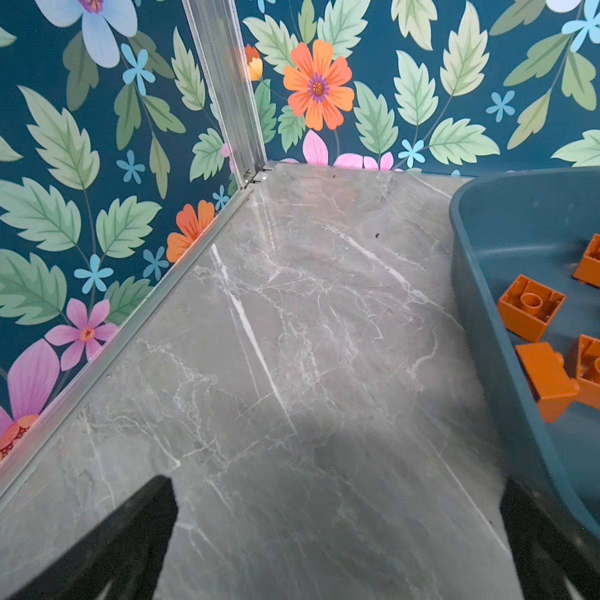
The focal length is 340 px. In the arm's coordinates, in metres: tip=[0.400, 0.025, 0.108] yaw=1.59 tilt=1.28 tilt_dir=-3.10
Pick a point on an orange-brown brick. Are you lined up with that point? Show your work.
Orange-brown brick: at (556, 388)
Going straight down, the gripper lands at: (352, 570)
Gap right in the image ≈ 0.110 m
Gap up in the image ≈ 0.065 m
Image right, in the arm's axes = (cos(yaw), sin(yaw)) = (cos(1.59), sin(1.59)) = (-0.019, 1.000)
Image up, in the arm's axes = (-sin(yaw), cos(yaw)) = (-1.000, -0.019)
Move = gap right × image right + gap up × image up = 0.110 × (-0.019, 1.000) + 0.065 × (-1.000, -0.019) = (-0.067, 0.109) m
Goal = tip + move = (0.400, 0.025) + (-0.067, 0.109) = (0.333, 0.134) m
Distance to move = √((-0.067)² + 0.109²) = 0.128 m
Lined up (within 0.02 m)? 0.128 ≥ 0.02, so no
